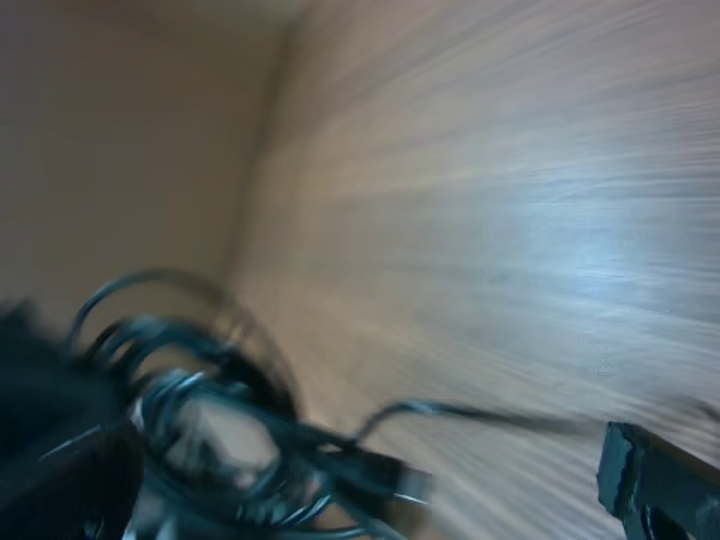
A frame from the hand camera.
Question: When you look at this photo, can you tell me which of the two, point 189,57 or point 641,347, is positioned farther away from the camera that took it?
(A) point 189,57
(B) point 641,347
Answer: (A)

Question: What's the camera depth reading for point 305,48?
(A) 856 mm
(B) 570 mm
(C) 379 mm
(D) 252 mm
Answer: (A)

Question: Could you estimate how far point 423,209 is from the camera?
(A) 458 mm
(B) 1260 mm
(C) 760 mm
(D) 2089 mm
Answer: (A)

